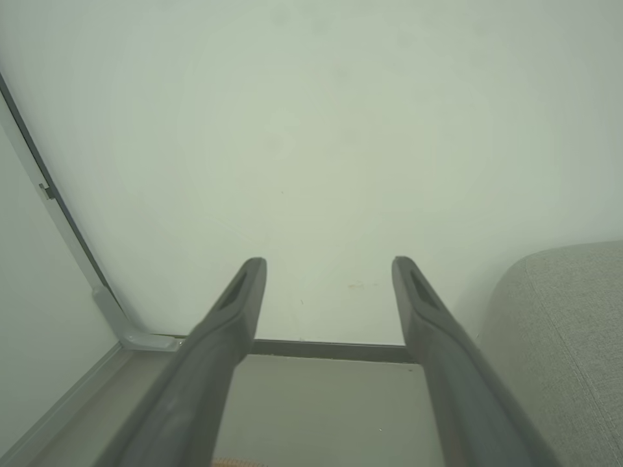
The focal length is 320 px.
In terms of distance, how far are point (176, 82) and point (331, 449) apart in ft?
2.304

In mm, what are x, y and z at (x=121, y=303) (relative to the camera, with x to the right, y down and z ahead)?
(-508, 188, 875)

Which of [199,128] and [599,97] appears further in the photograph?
[199,128]

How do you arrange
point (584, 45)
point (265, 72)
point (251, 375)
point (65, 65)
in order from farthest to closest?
point (251, 375) > point (65, 65) > point (265, 72) > point (584, 45)

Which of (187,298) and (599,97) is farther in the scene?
(187,298)

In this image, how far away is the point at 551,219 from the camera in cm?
47.1

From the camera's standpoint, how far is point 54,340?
0.718 m

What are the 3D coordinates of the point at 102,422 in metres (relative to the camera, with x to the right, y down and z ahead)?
(-0.480, 0.432, 0.716)

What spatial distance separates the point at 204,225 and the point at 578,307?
64.2cm

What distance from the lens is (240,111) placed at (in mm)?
560

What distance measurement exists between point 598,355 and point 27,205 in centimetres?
97.3

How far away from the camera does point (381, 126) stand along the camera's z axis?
499mm

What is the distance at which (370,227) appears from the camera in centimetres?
57.6

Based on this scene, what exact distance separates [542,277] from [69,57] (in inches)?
33.49

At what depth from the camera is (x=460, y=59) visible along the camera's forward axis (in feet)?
1.407

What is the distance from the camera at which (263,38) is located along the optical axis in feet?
1.639

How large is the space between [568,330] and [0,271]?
0.937 meters

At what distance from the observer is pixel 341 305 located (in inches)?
26.50

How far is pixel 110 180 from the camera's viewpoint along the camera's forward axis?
0.707 metres

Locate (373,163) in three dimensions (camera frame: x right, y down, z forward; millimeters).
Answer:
(103, -116, 527)

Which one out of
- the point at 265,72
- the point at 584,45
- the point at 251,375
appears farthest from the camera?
the point at 251,375

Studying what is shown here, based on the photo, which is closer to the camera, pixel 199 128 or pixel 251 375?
pixel 199 128

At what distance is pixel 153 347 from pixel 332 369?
1.540 feet
